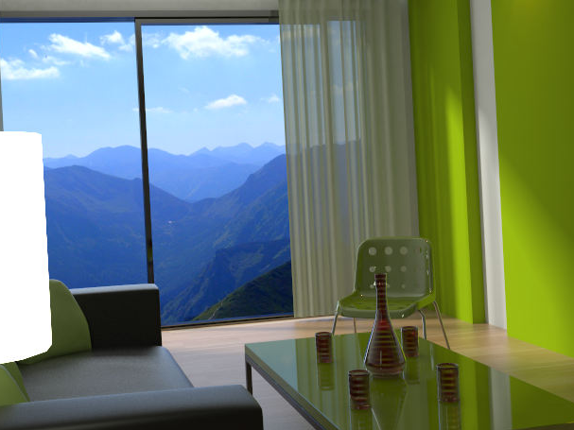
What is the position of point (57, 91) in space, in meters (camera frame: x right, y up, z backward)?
(-3.37, 1.82, -12.15)

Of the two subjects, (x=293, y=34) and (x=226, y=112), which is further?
(x=226, y=112)

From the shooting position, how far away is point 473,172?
615 centimetres

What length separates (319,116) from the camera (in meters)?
6.65

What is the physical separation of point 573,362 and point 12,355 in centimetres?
406

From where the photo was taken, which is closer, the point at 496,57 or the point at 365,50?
the point at 496,57

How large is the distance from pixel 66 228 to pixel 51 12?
6453 millimetres

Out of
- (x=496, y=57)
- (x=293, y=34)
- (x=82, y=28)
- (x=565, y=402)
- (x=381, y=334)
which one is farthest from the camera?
(x=82, y=28)

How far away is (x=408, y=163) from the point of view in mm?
6981

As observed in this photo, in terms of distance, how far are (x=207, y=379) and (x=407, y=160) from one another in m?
2.80

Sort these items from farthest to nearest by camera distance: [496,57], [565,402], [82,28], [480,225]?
[82,28]
[480,225]
[496,57]
[565,402]

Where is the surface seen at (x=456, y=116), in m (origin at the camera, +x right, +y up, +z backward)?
(1.25, 0.73, -6.22)

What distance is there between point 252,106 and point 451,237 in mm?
6782

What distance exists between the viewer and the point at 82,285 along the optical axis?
1237 cm

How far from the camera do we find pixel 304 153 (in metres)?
6.62

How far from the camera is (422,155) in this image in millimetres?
6860

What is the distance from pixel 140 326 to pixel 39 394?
104 cm

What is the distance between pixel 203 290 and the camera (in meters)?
12.8

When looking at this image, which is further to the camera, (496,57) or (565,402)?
(496,57)

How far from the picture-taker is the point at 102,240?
12.4 metres

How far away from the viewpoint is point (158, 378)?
11.0 feet

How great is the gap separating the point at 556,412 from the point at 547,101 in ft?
9.02

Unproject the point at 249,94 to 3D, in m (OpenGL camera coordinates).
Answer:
(-0.58, 1.85, -12.71)
